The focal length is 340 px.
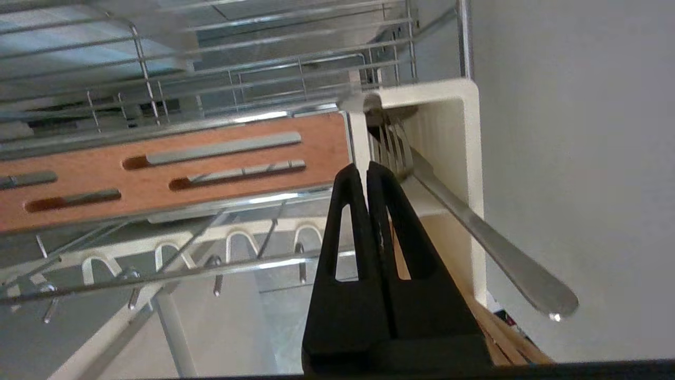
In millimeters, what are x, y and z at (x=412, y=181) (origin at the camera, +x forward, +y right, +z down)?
(262, 57, -10)

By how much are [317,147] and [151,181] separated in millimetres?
108

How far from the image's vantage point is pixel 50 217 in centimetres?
22.2

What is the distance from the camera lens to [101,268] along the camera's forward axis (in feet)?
1.134

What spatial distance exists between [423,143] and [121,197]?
218 mm

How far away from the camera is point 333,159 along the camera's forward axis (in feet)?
0.710

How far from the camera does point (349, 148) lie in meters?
0.216

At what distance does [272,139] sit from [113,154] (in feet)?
0.327

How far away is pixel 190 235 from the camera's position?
33.0cm

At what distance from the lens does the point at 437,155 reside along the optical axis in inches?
9.98

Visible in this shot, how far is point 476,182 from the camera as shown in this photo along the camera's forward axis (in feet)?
0.725

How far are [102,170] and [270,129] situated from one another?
0.110 m

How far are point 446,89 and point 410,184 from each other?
3.09 inches

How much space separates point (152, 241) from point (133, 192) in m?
0.131

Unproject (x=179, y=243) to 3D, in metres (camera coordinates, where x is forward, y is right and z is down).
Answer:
(0.332, -0.154, 0.046)

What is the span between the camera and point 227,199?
22.0cm

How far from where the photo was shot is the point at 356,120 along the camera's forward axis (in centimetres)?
21.1

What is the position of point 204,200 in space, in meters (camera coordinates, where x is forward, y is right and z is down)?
(0.219, -0.086, 0.003)
